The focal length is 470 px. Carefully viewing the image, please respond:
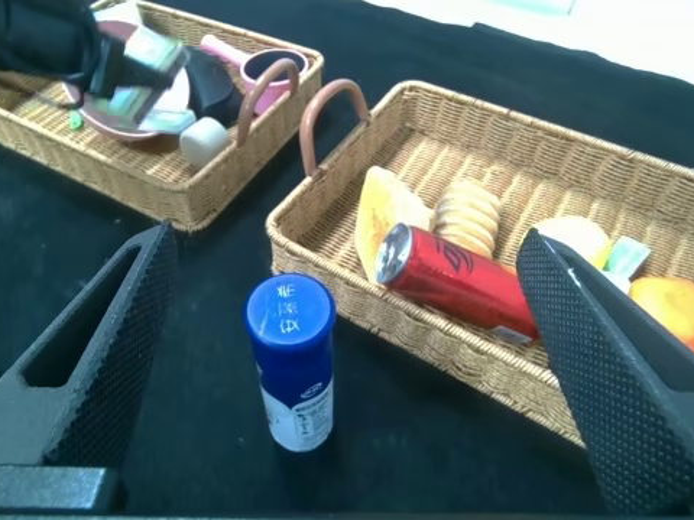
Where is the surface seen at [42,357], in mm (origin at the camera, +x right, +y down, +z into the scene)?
(-56, 18, 82)

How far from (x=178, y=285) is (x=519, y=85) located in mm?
547

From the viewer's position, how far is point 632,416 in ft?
0.280

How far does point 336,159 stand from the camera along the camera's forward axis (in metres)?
0.496

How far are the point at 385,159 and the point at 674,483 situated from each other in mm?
532

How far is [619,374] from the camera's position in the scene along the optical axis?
0.089 meters

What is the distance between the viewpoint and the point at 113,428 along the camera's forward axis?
85 millimetres

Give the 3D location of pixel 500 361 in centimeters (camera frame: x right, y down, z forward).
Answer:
(11.6, 7.8, 36.5)

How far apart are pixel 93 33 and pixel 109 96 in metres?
0.046

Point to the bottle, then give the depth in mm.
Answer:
[291,360], 248 mm

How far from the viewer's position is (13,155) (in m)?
0.578

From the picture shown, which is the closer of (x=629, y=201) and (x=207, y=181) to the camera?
(x=207, y=181)

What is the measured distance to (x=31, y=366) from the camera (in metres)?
0.079

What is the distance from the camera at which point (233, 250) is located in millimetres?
494

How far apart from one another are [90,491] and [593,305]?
0.097m

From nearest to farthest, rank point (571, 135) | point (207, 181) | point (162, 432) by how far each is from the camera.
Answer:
point (162, 432) → point (207, 181) → point (571, 135)

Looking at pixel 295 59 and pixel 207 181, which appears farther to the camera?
pixel 295 59

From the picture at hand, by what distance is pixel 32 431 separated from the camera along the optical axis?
0.224 ft
